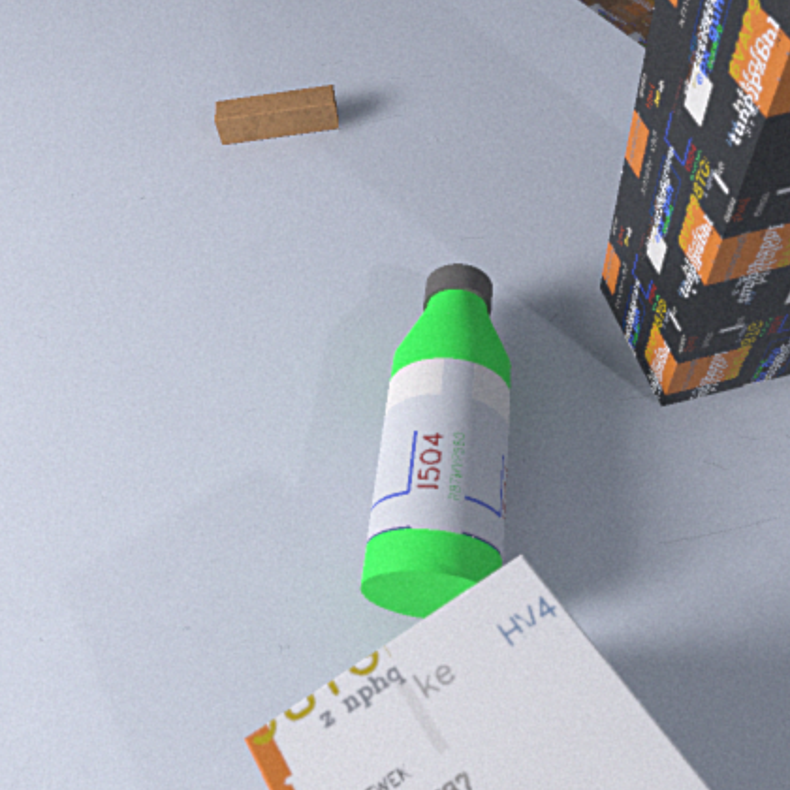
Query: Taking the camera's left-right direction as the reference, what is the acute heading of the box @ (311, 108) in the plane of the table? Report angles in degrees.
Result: 5
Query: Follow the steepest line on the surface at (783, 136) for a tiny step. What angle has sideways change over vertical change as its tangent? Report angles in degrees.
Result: 0
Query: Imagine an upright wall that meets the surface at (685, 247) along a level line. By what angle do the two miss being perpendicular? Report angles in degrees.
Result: 90
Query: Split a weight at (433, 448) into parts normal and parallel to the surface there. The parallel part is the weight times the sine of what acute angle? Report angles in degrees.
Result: 4
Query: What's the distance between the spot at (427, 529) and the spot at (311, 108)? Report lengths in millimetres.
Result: 287
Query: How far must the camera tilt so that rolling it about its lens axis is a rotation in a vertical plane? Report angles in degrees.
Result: 55
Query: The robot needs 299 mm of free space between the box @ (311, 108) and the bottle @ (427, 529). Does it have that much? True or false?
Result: false
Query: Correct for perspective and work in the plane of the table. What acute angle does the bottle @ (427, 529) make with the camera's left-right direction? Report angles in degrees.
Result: 83
